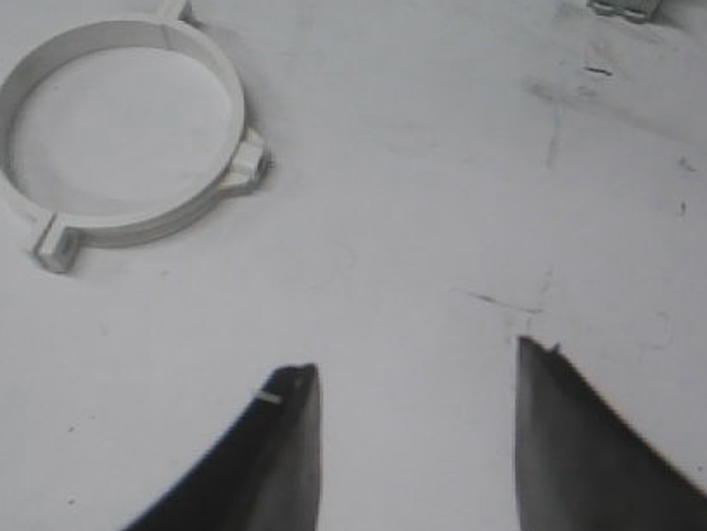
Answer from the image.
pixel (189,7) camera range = 44 centimeters.
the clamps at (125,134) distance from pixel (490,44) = 19 centimeters.
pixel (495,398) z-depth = 37 centimeters.
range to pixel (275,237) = 40 centimeters.
